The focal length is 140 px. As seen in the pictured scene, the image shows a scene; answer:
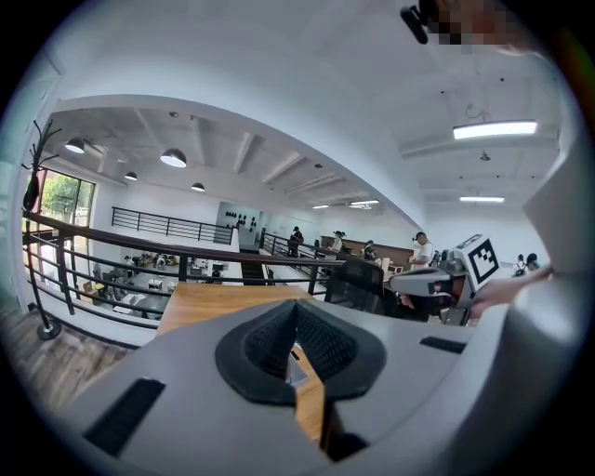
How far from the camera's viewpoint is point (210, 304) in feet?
2.269

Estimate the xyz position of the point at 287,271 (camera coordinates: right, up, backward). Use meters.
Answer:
(-0.263, -1.206, -4.312)

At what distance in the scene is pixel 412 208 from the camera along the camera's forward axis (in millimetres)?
3247

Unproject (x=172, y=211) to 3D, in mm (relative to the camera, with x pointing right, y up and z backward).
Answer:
(-5020, 902, -4576)

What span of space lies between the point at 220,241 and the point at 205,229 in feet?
2.743

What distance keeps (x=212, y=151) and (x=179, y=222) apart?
315.5 cm

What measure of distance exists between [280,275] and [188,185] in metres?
5.038

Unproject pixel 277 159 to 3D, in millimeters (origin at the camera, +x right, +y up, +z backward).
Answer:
(-649, 2604, -4550)

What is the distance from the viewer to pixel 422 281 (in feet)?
0.566

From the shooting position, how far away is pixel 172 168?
4132 mm

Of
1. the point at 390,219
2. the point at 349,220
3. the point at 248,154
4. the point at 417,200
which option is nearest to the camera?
the point at 417,200

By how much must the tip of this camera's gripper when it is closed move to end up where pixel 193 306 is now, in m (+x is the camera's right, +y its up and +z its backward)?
(-0.573, -0.350, -0.513)

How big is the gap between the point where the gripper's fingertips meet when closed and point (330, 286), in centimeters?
105.5

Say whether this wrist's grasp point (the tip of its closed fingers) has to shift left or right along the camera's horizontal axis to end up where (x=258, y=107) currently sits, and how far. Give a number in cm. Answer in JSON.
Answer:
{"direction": "left", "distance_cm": 36.1}

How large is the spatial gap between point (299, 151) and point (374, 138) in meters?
1.740

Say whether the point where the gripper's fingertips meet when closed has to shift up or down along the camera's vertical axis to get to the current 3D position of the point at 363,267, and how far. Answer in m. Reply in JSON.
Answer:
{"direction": "down", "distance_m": 0.181}

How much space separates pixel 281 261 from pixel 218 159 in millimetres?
5247

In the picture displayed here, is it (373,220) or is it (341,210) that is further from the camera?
(341,210)

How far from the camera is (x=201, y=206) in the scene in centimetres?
523.2

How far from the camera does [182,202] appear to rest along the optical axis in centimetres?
476.4

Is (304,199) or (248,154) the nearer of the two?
(248,154)

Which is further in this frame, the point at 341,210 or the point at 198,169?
the point at 341,210

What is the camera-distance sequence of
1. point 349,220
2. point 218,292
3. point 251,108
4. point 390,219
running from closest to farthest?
point 218,292
point 251,108
point 390,219
point 349,220

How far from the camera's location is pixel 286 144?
1382mm

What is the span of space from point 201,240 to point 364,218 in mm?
7227

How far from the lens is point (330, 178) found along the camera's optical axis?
476.0cm

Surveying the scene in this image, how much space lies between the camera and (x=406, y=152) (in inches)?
102.07
